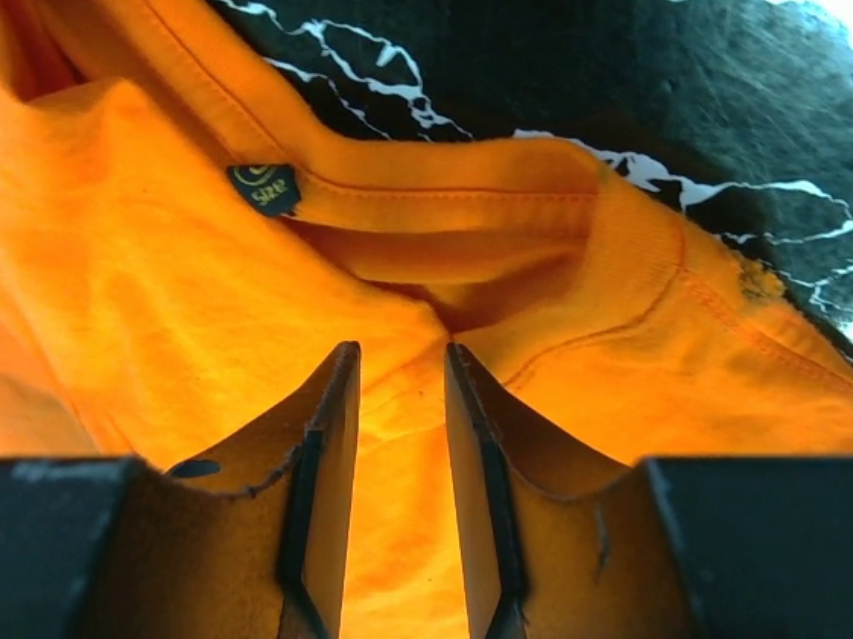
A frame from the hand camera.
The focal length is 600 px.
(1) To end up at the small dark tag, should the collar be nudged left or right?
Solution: left
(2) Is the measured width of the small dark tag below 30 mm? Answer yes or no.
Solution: Yes
